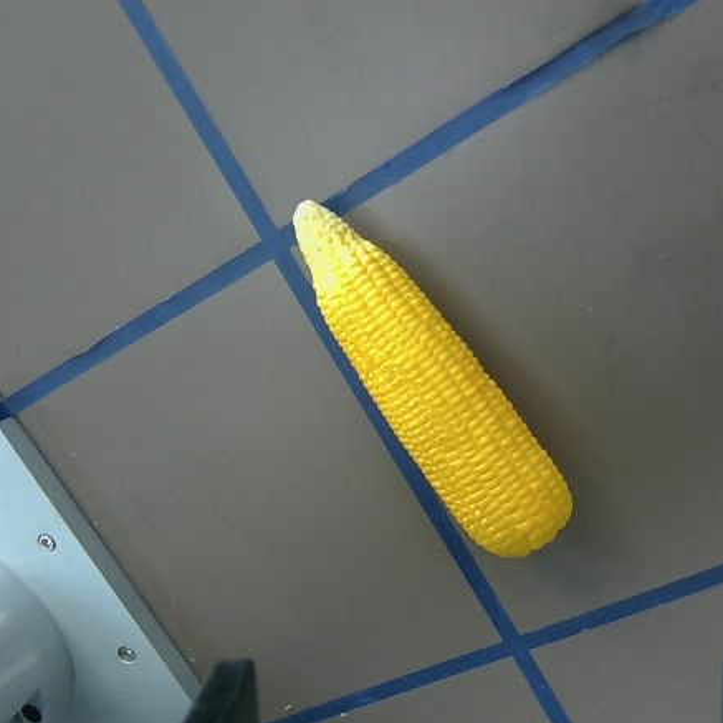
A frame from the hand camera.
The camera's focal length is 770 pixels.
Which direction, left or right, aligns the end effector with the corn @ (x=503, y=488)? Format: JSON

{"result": "right"}

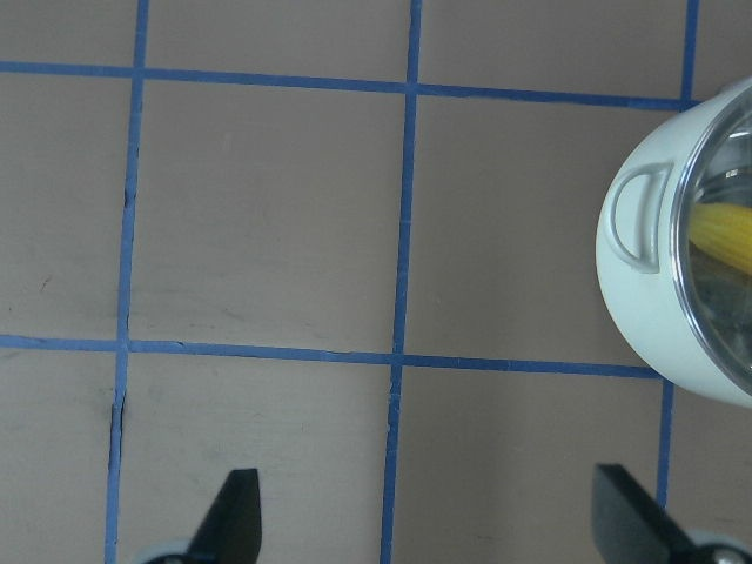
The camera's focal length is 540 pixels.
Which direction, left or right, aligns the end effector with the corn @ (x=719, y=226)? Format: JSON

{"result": "right"}

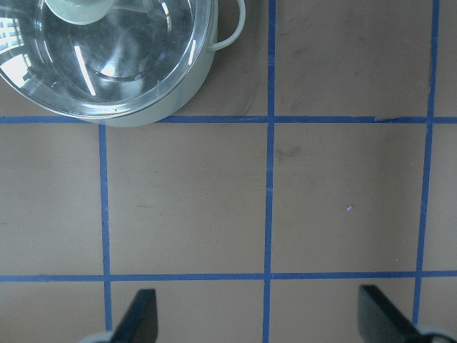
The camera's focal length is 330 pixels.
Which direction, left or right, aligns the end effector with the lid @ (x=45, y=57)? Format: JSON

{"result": "left"}

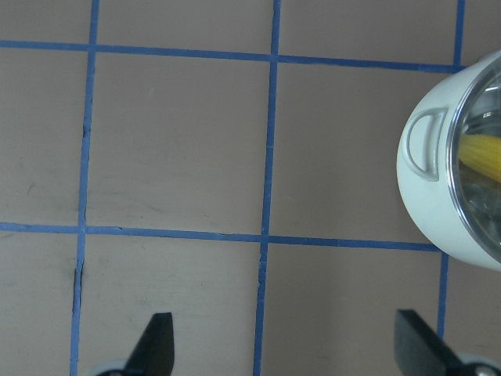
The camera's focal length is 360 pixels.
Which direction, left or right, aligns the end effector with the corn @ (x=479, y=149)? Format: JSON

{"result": "right"}

